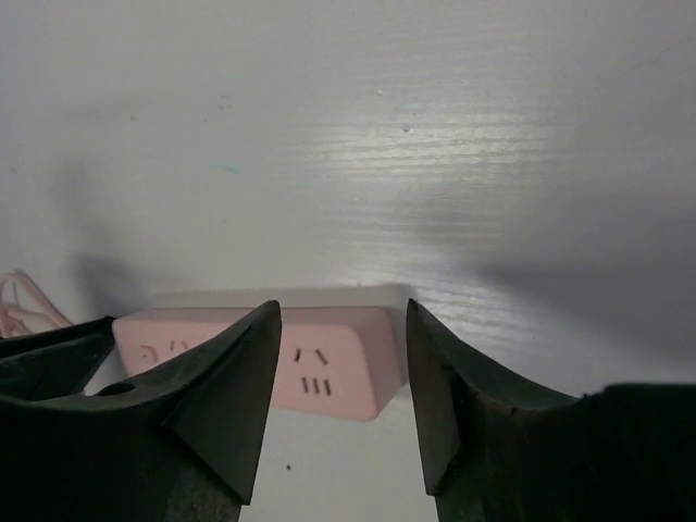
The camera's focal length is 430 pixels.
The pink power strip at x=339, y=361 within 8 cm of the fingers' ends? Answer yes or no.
yes

